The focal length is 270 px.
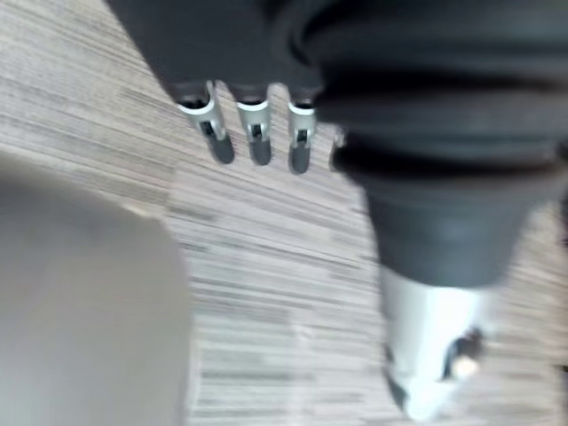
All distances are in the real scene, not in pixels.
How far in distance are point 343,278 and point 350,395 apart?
258mm

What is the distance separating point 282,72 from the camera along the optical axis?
0.06 m

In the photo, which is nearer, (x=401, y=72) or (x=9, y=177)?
(x=401, y=72)

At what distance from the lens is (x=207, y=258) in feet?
1.67

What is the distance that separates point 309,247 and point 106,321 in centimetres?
48.5

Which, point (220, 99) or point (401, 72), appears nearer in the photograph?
point (401, 72)

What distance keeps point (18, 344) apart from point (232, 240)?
408 millimetres

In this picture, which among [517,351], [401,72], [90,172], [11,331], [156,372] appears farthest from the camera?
[517,351]

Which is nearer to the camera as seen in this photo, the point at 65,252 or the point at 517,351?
the point at 65,252

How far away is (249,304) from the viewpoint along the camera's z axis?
0.53m

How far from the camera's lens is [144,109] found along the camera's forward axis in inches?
19.45

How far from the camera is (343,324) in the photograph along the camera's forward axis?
0.63m

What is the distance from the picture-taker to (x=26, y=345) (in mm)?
131

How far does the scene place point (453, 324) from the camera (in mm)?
81

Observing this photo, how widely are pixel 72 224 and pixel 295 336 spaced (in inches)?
19.40

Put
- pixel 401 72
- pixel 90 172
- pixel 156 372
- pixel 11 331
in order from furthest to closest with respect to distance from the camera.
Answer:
pixel 90 172
pixel 156 372
pixel 11 331
pixel 401 72

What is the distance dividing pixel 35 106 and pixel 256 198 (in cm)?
38.9

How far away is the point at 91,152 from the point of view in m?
0.45

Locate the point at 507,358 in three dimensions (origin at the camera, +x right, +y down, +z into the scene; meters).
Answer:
(0.718, 0.455, 0.892)

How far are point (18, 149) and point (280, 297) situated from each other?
0.50 meters

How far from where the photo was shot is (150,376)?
17.6 centimetres

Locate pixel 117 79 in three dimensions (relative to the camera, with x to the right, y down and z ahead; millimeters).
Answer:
(-310, -253, 480)

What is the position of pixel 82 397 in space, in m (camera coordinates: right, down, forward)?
(-0.114, 0.096, 0.145)
